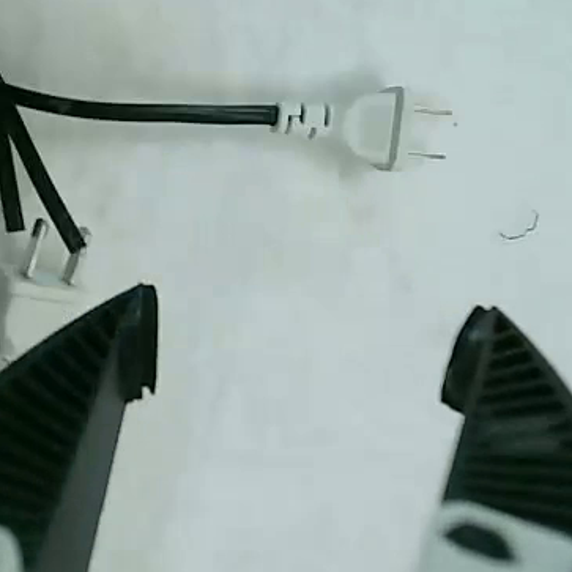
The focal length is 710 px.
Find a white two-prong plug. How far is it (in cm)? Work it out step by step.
Location: (371, 123)
Opposite edges: (358, 97), (368, 160)
Size in pixels = sqrt((368 - 358)^2 + (160 - 97)^2) = 64 px
Real size ≈ 1.9 cm
Depth = focal length * real size / size in pixels = 710 * 1.9 / 64 = 21.1 cm
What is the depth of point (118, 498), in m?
0.204
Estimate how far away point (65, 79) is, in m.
0.187
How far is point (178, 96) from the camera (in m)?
0.193
